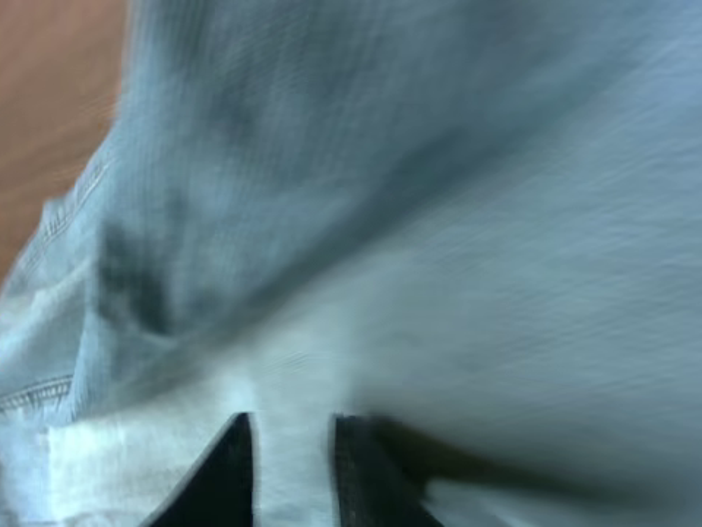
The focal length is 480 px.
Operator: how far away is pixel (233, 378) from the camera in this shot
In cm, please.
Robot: about 15.7 cm
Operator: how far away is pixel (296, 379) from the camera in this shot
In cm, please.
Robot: about 14.1 cm
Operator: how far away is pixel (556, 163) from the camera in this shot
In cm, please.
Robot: about 8.9 cm
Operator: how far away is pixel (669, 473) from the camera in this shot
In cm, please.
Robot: about 8.8 cm
